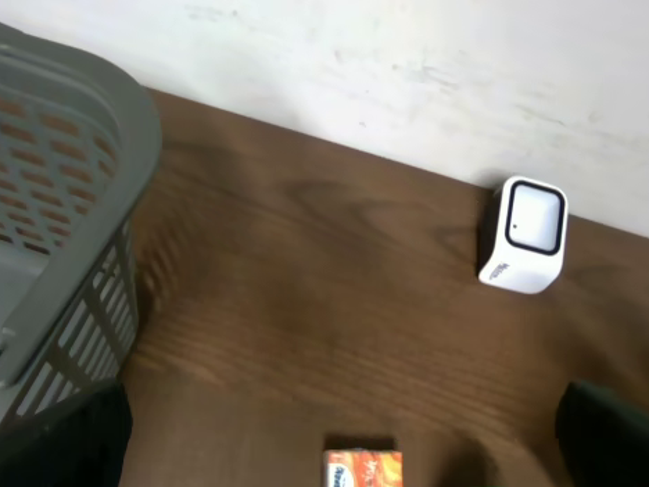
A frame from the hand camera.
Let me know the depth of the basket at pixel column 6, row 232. 44.1 cm
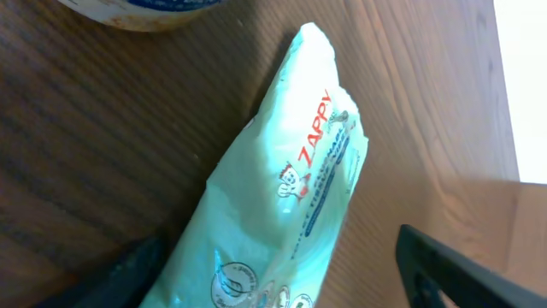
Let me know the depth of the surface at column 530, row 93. 50.2 cm
